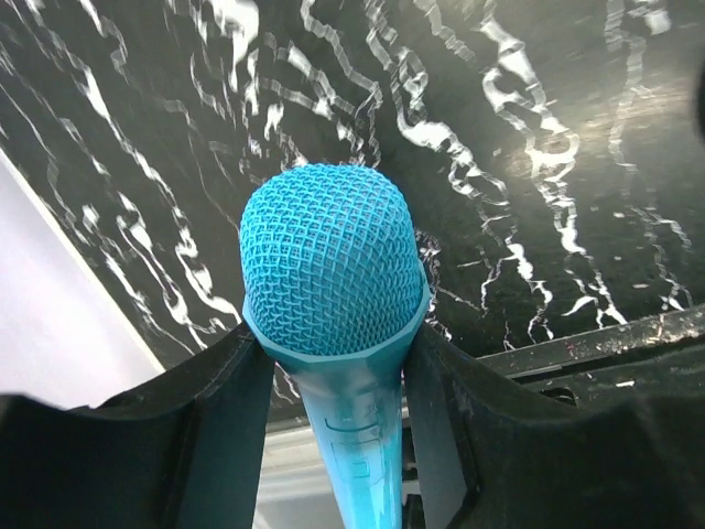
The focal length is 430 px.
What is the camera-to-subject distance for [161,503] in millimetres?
62

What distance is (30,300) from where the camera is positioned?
0.392 meters

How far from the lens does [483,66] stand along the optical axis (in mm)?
249

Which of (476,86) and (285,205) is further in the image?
(476,86)

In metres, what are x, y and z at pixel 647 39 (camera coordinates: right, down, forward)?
(0.160, -0.121, 0.225)

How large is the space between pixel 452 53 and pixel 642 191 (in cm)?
14.2

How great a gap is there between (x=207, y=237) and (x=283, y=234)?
266 mm

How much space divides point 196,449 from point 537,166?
10.27 inches

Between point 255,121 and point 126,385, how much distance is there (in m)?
0.321

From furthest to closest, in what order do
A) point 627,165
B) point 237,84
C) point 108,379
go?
point 108,379 > point 237,84 > point 627,165

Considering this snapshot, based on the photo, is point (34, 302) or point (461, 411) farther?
point (34, 302)

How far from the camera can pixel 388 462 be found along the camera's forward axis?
0.163 meters

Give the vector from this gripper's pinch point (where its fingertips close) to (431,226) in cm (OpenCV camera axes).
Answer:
(6.2, -4.7, 15.0)

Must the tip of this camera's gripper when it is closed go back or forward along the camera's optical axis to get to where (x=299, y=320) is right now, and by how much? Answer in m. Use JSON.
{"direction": "back", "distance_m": 0.047}

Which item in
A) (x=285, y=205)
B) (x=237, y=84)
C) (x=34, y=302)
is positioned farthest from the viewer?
(x=34, y=302)

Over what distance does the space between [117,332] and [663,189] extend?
46.8 cm

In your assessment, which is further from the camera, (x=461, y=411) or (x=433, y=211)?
(x=433, y=211)

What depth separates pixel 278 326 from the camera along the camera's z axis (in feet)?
0.345

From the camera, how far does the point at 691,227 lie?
0.262 metres

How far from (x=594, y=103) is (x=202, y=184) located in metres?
0.265

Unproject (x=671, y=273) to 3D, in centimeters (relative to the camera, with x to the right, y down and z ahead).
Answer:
(21.2, 0.4, 27.7)

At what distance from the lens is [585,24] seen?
0.749ft

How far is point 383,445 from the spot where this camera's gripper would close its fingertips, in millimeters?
47

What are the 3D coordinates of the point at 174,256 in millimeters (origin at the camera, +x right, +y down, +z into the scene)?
(-143, -10, 362)

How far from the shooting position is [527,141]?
261 millimetres

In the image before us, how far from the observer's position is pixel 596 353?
31.8cm

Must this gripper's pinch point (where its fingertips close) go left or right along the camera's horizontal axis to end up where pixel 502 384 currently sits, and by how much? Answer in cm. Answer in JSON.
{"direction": "right", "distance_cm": 3.3}
